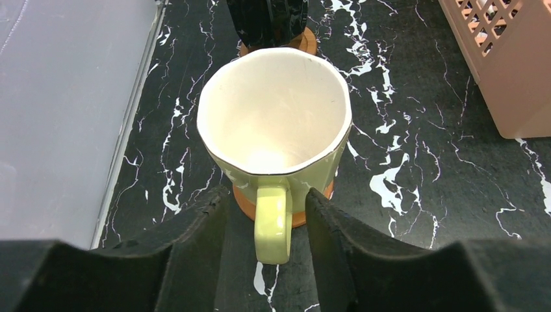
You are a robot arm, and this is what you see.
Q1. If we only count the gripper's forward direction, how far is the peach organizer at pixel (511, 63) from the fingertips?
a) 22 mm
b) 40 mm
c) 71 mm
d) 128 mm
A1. d)

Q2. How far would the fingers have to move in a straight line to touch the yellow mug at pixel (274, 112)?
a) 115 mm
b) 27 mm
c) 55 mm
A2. c)

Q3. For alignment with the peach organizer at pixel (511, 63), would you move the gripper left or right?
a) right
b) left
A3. a)

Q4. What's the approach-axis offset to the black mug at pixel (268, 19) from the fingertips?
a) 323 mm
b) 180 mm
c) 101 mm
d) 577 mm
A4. b)

